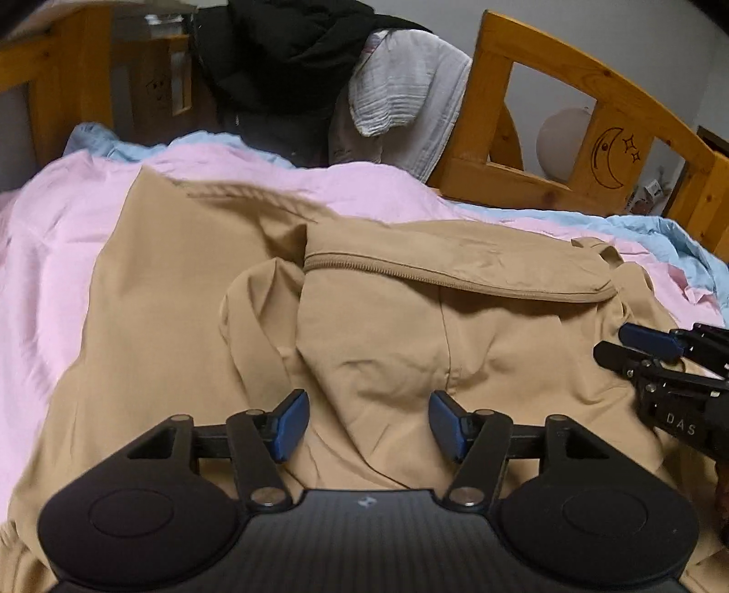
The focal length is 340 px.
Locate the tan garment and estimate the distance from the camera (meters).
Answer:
(392, 329), 0.150 meters

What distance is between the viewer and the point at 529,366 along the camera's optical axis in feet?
0.530

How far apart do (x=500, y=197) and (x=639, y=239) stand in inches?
9.36

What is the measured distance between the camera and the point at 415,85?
62.5cm

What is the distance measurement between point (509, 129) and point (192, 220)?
32.19 inches

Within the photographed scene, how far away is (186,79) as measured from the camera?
527mm

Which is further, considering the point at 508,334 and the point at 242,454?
the point at 508,334

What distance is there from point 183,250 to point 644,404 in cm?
28.4

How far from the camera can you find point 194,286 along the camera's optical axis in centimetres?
15.9

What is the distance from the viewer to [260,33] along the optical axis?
412 millimetres

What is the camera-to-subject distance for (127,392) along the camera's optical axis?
0.109 m

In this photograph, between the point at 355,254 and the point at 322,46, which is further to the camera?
the point at 322,46

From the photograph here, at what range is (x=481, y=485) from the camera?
0.201 ft

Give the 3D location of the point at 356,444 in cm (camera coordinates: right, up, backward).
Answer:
(-0.7, -5.4, -13.1)

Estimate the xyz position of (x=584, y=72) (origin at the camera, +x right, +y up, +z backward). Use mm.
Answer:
(273, 308, -282)

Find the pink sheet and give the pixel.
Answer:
(59,256)

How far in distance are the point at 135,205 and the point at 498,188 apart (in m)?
0.409

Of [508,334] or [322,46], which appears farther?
[322,46]

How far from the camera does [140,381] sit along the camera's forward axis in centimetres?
11.5
